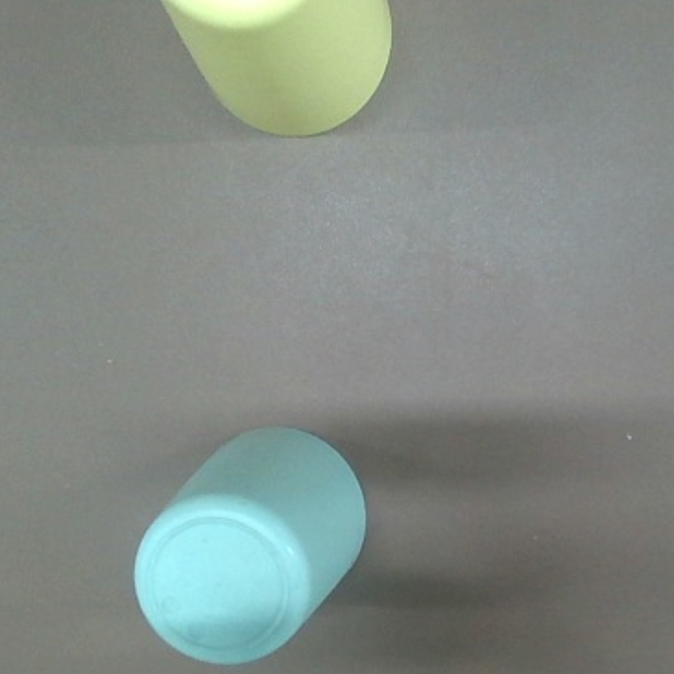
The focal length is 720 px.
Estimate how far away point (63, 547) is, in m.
0.308
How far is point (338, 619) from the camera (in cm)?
31.2
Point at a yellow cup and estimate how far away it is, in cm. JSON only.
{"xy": [290, 63], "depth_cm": 22.5}
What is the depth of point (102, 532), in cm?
30.7
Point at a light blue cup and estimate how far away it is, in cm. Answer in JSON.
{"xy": [263, 532], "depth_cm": 21.8}
